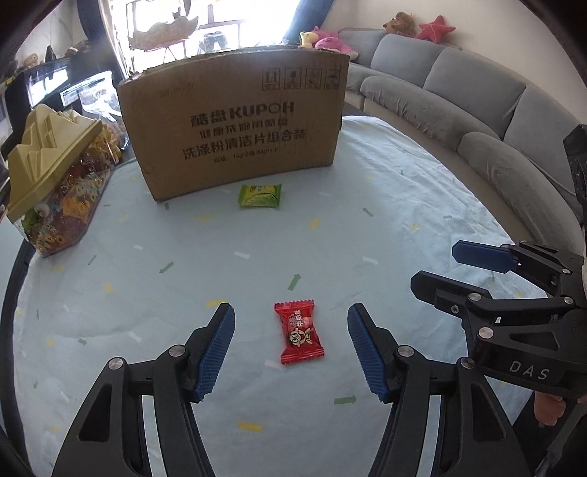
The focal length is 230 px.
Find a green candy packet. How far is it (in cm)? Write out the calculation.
Position in the image: (253, 196)
Edge pixels: (239, 195), (280, 195)
Span in pixels = 280 − 239 = 41 px
Physical span ≈ 4.3 cm
Depth = focal length × physical span / span in pixels = 230 × 4.3 / 41 = 24.1 cm
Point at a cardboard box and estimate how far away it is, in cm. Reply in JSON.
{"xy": [211, 120], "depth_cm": 18.1}
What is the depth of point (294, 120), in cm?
21.0
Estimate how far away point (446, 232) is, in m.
0.214
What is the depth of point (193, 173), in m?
0.222
